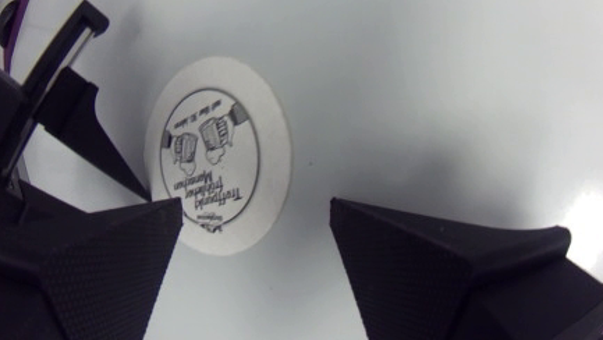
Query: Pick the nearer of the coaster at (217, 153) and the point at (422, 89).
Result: the point at (422, 89)
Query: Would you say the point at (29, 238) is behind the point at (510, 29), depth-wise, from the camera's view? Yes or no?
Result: no
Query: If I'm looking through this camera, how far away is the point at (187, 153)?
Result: 16.2cm
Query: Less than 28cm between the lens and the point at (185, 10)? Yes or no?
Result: yes
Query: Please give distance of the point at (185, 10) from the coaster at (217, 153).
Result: 8.8cm
